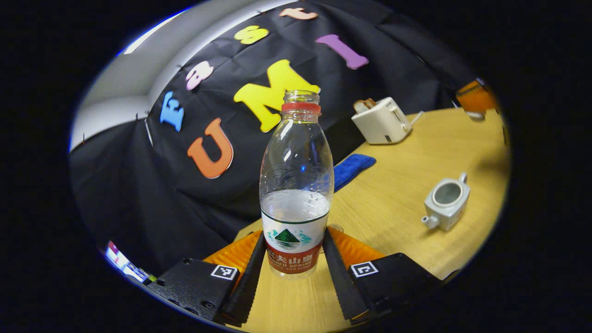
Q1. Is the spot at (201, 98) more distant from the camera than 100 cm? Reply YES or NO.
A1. NO.

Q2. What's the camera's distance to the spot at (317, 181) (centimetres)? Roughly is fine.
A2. Approx. 9 cm.

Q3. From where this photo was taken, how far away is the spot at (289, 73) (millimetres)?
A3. Approx. 523 mm.

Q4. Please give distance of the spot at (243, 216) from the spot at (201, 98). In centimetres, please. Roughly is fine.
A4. Approx. 79 cm.

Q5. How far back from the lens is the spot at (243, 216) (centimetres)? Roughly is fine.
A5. Approx. 69 cm.

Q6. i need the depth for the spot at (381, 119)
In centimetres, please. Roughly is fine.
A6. Approx. 39 cm.

